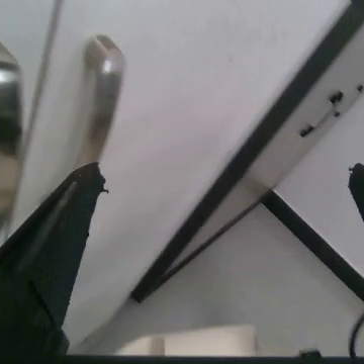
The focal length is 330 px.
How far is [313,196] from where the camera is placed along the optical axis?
4.008 feet

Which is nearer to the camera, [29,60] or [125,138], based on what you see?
[29,60]

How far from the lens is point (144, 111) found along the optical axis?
0.240 metres

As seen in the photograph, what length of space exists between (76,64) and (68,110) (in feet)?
0.081

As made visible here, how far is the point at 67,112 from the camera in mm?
176

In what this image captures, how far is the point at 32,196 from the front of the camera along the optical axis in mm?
194

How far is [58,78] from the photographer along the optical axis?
159 mm

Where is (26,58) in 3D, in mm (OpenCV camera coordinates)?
(-64, -51, 139)

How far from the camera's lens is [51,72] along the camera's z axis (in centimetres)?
15.4

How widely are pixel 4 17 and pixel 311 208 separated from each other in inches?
49.46

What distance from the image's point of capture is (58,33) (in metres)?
0.146

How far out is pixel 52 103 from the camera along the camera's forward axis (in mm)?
164

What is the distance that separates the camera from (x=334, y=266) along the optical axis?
1222 millimetres

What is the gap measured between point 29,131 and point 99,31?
0.060 metres

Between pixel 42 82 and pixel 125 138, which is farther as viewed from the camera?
pixel 125 138

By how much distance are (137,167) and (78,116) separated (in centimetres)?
10.8

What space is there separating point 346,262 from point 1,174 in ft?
4.233

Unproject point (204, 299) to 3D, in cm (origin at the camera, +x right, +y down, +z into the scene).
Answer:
(6.9, 35.1, 97.6)

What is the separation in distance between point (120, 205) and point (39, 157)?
0.144 metres

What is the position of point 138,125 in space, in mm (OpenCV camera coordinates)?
(-31, -42, 246)
